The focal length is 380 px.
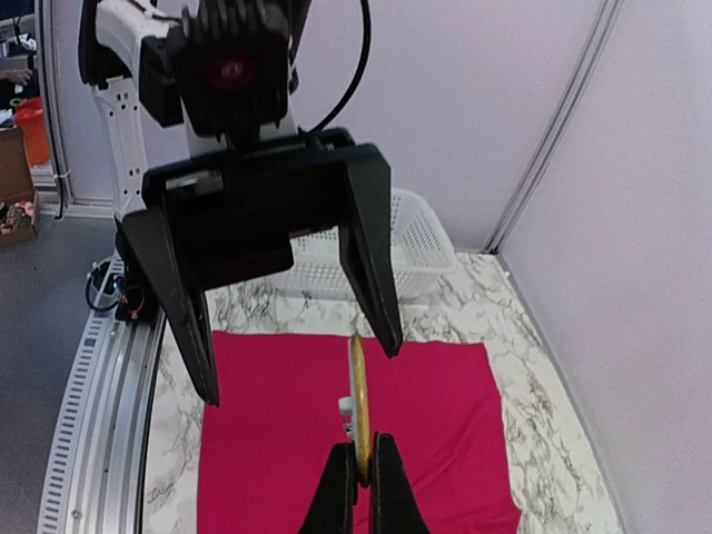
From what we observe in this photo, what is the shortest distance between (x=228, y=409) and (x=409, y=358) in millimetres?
295

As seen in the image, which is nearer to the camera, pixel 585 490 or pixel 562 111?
pixel 585 490

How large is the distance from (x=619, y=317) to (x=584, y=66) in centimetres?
51.7

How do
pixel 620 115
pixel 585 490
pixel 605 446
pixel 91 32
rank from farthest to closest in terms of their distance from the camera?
1. pixel 620 115
2. pixel 605 446
3. pixel 585 490
4. pixel 91 32

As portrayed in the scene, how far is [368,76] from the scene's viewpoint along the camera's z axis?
25.08 inches

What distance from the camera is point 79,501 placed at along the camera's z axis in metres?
0.32

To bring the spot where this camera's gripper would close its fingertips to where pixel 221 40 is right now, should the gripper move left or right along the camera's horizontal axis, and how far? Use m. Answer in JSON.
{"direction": "left", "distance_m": 0.035}

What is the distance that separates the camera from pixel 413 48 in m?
0.61

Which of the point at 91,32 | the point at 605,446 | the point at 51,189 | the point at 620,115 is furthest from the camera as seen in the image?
the point at 51,189

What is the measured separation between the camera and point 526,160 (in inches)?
31.74

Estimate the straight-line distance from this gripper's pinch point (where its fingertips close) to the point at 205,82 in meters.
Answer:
0.12

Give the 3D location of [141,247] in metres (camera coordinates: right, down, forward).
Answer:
(-0.079, -0.007, 0.134)

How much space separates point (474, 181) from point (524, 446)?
0.57 metres

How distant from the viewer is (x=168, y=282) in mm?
131

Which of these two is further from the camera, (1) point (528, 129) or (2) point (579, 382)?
(1) point (528, 129)

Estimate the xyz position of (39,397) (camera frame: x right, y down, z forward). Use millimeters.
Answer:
(-424, 184, 389)

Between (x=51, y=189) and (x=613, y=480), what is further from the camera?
(x=51, y=189)

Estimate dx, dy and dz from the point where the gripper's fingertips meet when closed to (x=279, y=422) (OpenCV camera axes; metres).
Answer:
(-0.090, 0.157, 0.380)

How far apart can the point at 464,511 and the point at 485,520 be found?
0.04 metres

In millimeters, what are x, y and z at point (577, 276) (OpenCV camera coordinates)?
(459, 24, 669)

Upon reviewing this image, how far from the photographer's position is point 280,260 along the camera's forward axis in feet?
0.63

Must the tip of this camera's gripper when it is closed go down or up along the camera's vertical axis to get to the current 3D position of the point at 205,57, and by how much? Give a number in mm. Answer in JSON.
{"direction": "up", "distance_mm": 110}

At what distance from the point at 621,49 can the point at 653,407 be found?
66.3cm

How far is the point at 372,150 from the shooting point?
0.533 ft

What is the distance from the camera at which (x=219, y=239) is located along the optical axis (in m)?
0.18

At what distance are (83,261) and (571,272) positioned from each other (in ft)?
3.06

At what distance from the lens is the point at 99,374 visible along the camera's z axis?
1.469 ft
